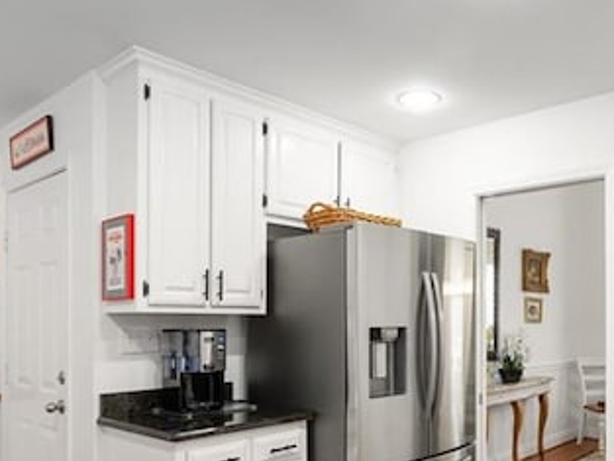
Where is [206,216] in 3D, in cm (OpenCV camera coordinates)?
(-45, -5, 297)

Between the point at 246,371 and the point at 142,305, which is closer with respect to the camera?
the point at 142,305

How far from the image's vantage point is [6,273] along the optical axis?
3836 millimetres

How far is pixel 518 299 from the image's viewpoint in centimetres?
553

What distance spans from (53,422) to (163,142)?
1.55 metres

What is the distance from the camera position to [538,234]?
233 inches

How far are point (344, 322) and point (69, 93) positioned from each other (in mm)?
1780

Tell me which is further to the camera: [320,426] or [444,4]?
[320,426]

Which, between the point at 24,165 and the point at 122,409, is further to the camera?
the point at 24,165

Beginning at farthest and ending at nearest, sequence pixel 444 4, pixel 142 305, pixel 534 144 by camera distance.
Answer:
pixel 534 144
pixel 142 305
pixel 444 4

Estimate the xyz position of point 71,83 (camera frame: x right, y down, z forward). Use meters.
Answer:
(-1.10, -0.69, 3.24)

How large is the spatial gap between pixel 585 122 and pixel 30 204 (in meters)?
3.06

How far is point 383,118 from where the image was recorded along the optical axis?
3505 mm

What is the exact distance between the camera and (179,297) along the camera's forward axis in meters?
2.82

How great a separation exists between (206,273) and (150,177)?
1.63 feet

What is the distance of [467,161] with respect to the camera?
3.54 meters

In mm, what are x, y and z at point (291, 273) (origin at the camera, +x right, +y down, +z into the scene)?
(-64, 229, 3080)

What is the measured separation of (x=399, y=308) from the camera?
288cm

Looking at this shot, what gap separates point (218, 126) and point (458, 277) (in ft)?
4.82

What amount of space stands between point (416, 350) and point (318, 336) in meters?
0.51

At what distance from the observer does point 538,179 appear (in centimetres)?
315

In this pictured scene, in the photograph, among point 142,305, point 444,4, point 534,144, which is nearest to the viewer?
point 444,4

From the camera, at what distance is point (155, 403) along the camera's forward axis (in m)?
2.99
